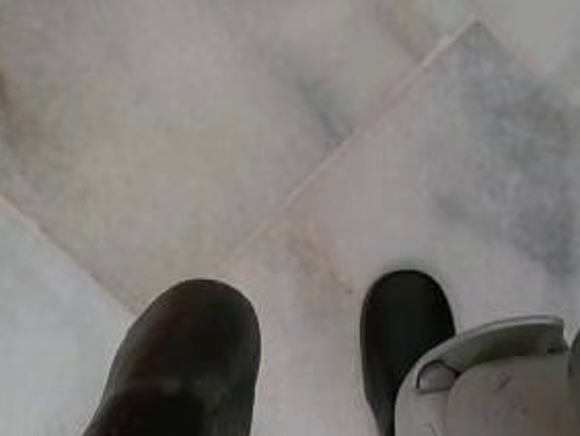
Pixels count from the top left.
Q: How far back from the lens is the floor tiles seen at (101, 83) in mm? Use a full sentence.
A: The floor tiles seen at (101, 83) sit 653 mm from the camera.
Q: Am I right that pixel (227, 309) is closer to the camera than pixel (537, 112), or not? Return a boolean.
A: True
Q: What's the depth of pixel (107, 62) in this frame in mm? Use a full sentence.
A: From the viewpoint of this photo, pixel (107, 62) is 654 mm away.
Q: Can you tell how far pixel (288, 83) is from the camera in mm? Use a full sentence.
A: In this image, the depth of pixel (288, 83) is roughly 647 mm.
Q: How far is pixel (179, 270) from me, looking through this camera in mm? Use a full sentence.
A: In camera coordinates, pixel (179, 270) has a depth of 639 mm.
Q: how far away is pixel (537, 112) from the floor tiles seen at (101, 83)
Answer in mm. Use a full sentence.
A: The floor tiles seen at (101, 83) and pixel (537, 112) are 329 mm apart.
Q: Pixel (206, 167) — depth in mm? Use a full sentence.
A: Relative to the camera, pixel (206, 167) sits at a depth of 645 mm.
Q: How far does the camera sit from pixel (97, 27) in mm? Use a full sentence.
A: The z-distance from the camera to pixel (97, 27) is 656 mm.
